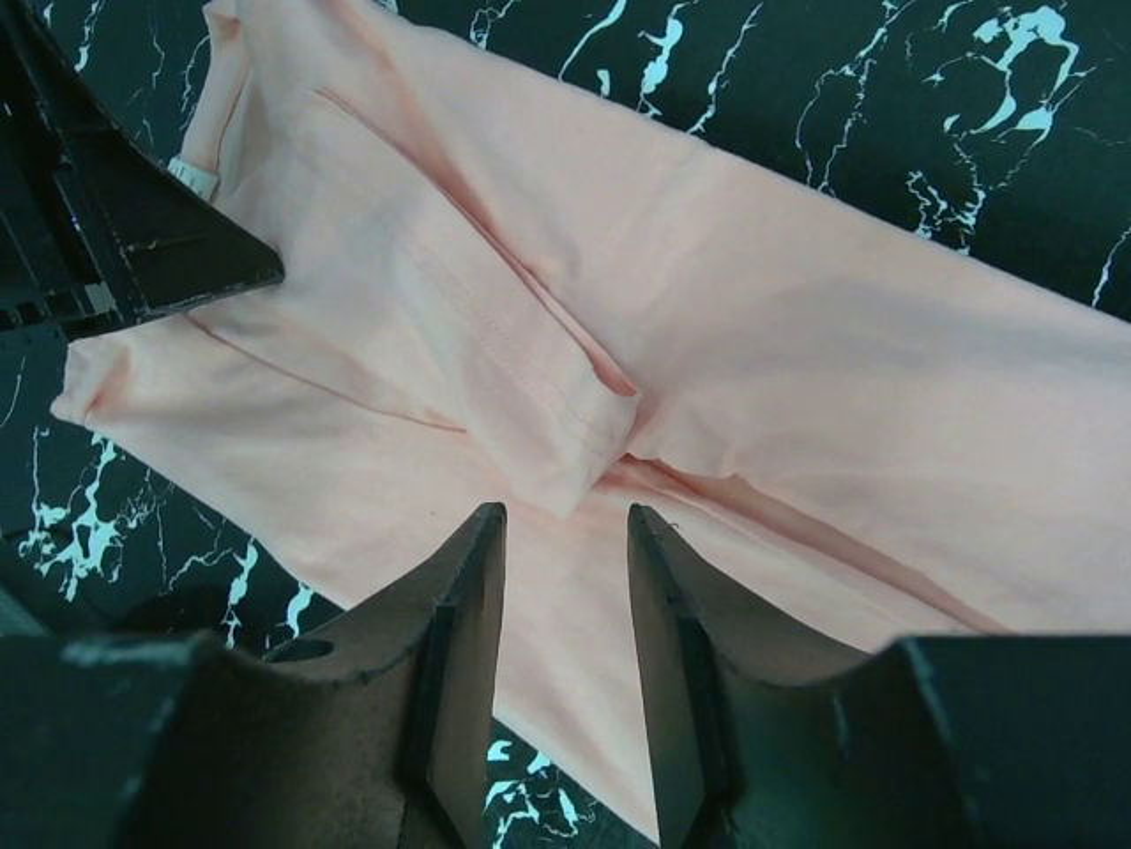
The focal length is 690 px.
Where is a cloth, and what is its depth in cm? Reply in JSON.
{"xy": [552, 308], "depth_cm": 25.2}
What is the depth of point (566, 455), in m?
0.24
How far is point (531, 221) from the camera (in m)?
0.26
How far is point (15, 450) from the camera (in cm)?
36.4
